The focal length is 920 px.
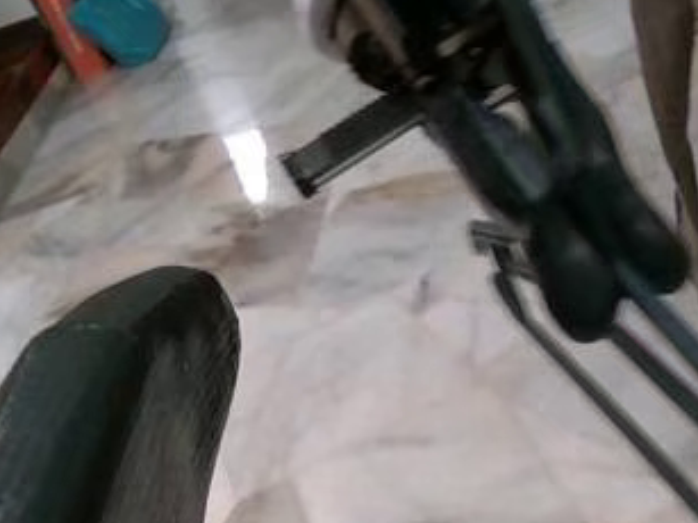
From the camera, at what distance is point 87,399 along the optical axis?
0.07m

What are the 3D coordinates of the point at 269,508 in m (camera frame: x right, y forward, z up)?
(-0.104, 1.212, -0.328)

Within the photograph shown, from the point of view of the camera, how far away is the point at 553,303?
7.71 inches

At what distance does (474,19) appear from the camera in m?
0.20

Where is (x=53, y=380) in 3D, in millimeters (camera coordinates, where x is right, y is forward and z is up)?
(-22, 69, -9)

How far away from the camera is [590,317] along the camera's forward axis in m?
0.19

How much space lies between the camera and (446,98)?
22.2 centimetres

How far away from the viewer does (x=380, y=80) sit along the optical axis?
0.24 meters

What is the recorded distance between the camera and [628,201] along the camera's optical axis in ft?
0.63

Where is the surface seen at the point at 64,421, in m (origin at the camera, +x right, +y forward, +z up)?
(-0.020, 0.065, -0.011)

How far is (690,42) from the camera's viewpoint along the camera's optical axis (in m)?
0.65

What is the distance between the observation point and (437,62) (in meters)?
0.21
